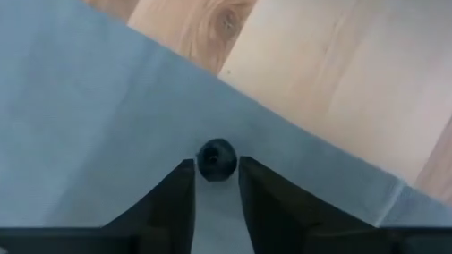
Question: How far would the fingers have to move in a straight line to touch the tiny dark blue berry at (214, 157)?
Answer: 6 millimetres

